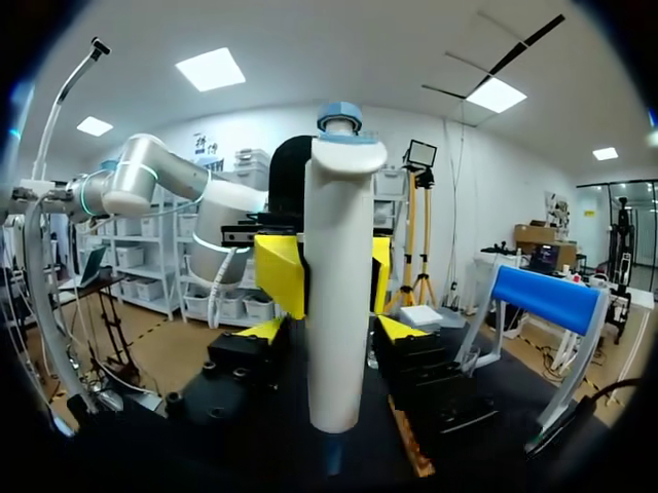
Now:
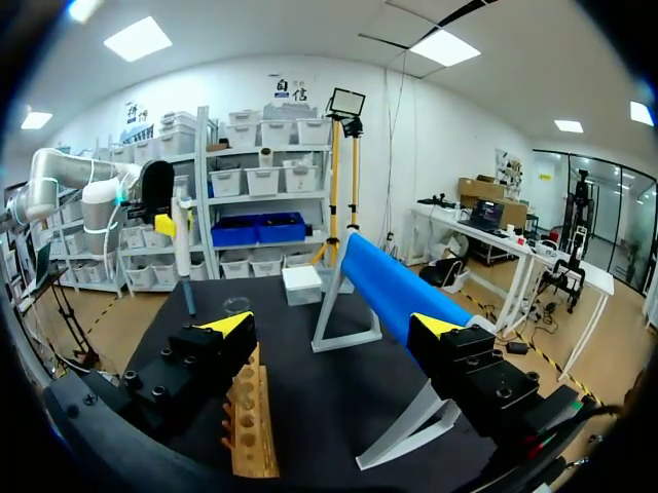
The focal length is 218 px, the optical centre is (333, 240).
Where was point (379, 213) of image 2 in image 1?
[445, 263]
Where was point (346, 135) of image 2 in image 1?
[417, 185]
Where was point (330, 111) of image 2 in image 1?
[407, 162]
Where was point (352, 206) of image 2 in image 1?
[423, 256]
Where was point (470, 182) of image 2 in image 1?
[525, 228]
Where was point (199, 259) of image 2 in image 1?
[266, 298]
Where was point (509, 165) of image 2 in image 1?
[557, 207]
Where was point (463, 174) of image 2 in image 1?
[518, 220]
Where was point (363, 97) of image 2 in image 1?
[435, 148]
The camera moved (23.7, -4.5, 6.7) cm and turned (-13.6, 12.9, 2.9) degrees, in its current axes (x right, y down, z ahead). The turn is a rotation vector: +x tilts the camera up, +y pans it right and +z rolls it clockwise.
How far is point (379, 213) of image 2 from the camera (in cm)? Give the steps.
Same point in image 1: (445, 263)
Lens distortion: too large to triangulate
Estimated depth ≈ 265.4 cm
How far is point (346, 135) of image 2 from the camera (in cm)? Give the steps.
Same point in image 1: (417, 185)
Lens distortion: too large to triangulate
Estimated depth ≈ 199.7 cm
